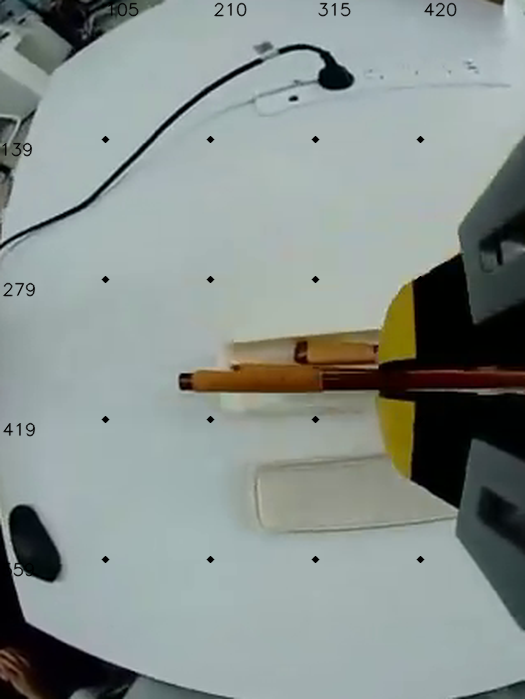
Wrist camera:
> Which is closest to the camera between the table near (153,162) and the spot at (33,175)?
I'd say the table near (153,162).
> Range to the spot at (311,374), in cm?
It's 13.4cm away.
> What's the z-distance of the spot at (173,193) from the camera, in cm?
About 31.6cm.
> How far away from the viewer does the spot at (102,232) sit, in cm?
About 33.9cm.
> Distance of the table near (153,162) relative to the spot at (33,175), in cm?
About 28.7cm apart.
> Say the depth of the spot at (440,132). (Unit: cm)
Looks like 24.1cm.
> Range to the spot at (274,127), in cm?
29.3cm or so.
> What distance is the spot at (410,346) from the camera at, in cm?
Approximately 8.8cm.
